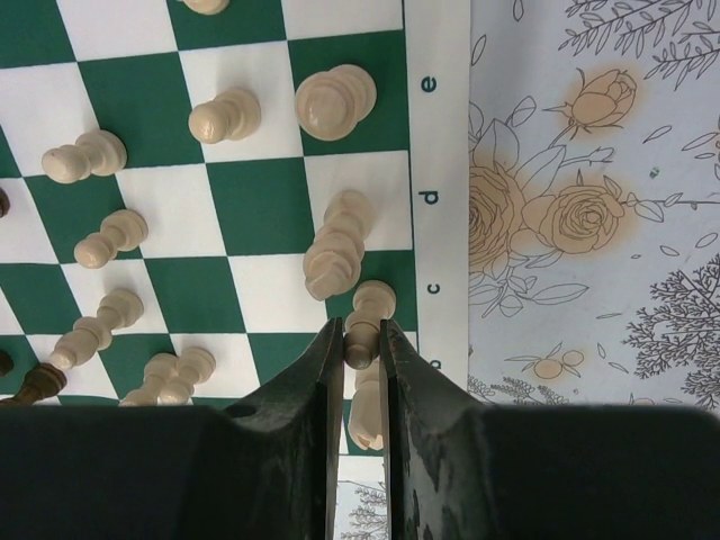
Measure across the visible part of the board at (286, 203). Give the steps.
True span ~ 17.9 cm
Edge pixels: (10, 203), (466, 203)
Span in the image = 466 - 10 = 456 px
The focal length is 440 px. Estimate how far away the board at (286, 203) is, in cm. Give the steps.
Distance = focal length * true span / span in the image = 440 * 17.9 / 456 = 17.3 cm
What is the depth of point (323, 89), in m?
0.10
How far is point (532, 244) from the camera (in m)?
0.16
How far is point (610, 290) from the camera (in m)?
0.17
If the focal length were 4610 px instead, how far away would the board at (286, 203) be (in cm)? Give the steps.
Distance = focal length * true span / span in the image = 4610 * 17.9 / 456 = 181.0 cm
